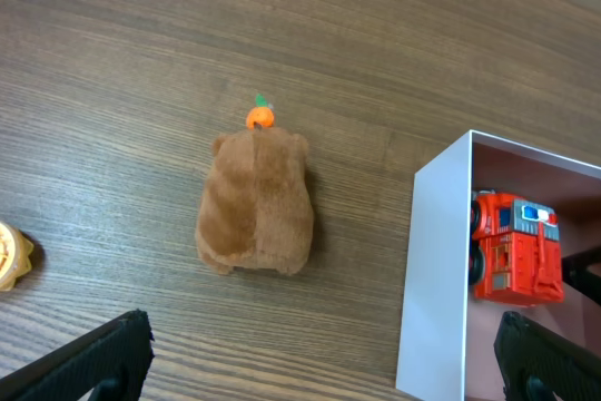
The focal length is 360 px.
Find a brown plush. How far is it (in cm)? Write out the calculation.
Pixel: (254, 224)
Edge pixels: (254, 129), (254, 267)
Size in the image = 267 - 129 = 138 px
Real size ≈ 9.2 cm
Depth = focal length × real size / size in the image = 360 × 9.2 / 138 = 24.0 cm
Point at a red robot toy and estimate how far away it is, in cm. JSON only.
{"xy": [516, 262], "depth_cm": 25.7}
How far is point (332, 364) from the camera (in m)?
0.282
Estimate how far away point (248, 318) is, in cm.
27.8
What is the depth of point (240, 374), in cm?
26.5
